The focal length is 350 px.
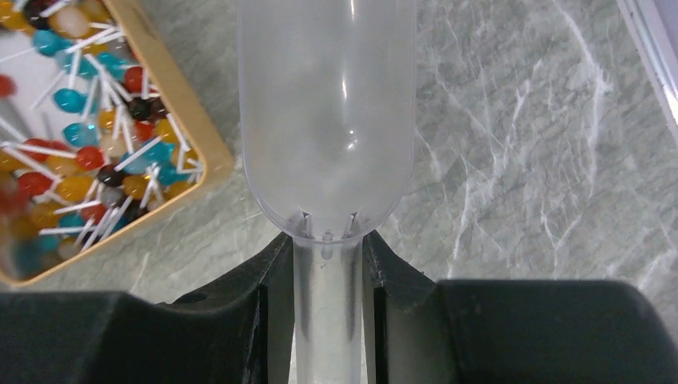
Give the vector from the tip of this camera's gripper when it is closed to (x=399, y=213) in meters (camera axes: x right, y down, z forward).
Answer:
(0.041, -0.004, 0.077)

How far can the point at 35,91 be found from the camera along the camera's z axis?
20.2cm

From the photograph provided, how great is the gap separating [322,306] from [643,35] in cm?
27.1

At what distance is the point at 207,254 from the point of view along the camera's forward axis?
0.723 feet

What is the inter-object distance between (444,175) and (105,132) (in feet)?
0.679

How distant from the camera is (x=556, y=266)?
0.780 feet

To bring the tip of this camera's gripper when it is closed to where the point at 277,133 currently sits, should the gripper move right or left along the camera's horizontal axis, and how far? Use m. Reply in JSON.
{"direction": "left", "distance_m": 0.019}

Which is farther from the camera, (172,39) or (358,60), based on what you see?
(172,39)

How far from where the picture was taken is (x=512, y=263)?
0.771ft

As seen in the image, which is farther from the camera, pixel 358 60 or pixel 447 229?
pixel 447 229

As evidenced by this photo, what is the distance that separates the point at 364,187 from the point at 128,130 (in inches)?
5.75

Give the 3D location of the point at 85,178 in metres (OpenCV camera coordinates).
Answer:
(-0.152, -0.007, 0.200)

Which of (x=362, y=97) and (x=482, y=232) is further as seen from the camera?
(x=482, y=232)

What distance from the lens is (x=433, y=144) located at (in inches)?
8.81

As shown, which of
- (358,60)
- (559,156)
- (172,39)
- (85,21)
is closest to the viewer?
(358,60)

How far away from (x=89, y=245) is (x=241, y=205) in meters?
0.084

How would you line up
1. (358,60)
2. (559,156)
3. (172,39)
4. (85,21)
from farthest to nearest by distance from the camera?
1. (559,156)
2. (172,39)
3. (85,21)
4. (358,60)

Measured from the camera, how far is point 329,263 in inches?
4.81

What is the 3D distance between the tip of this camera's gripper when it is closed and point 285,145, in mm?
44

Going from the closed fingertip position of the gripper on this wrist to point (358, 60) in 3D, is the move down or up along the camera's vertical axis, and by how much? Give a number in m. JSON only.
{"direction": "up", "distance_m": 0.065}

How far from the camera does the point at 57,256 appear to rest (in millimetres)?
195

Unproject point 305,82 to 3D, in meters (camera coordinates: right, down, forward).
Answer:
(-0.014, -0.039, 0.124)

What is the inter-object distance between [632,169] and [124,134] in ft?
1.060

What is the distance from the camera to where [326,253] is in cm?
12.1

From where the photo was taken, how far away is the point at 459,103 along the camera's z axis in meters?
0.222

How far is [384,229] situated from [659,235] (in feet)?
0.641

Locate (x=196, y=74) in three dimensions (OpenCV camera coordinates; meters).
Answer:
(-0.090, -0.070, 0.209)
